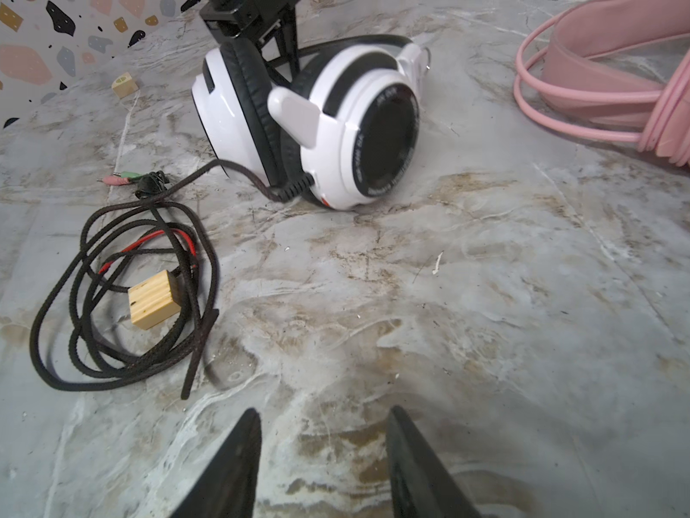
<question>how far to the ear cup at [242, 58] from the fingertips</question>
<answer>About 18.7 centimetres.</answer>
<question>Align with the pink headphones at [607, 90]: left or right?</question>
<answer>Right.</answer>
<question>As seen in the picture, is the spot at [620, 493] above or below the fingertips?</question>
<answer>Below.</answer>
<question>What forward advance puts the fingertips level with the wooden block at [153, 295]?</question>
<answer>About 11.5 centimetres.</answer>
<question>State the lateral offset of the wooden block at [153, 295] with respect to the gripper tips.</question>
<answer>Left: 12.1 centimetres.</answer>
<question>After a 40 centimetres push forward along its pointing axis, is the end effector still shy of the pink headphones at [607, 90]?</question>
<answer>No.</answer>
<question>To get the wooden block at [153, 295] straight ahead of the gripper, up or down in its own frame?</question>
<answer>Down.</answer>
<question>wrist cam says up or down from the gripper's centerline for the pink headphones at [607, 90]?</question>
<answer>Up.</answer>
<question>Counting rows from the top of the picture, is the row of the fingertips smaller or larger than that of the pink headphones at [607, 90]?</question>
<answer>Larger.</answer>
